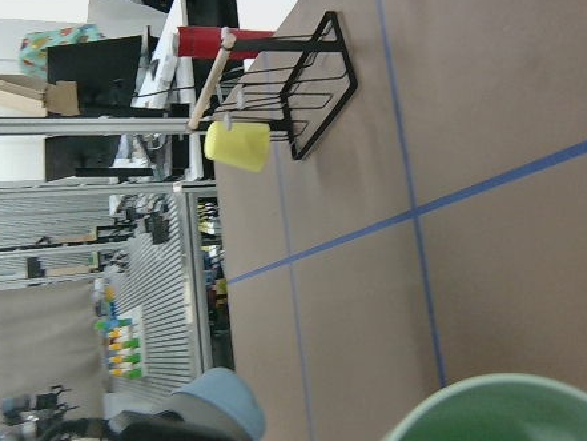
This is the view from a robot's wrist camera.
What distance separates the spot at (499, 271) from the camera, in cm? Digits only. 60.4
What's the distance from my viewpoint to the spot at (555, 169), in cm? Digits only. 53.5
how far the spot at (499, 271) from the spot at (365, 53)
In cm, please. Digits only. 37.1
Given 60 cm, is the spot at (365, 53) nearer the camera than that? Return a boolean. False
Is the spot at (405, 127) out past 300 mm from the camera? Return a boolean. True
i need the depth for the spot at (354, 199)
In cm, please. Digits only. 88.2
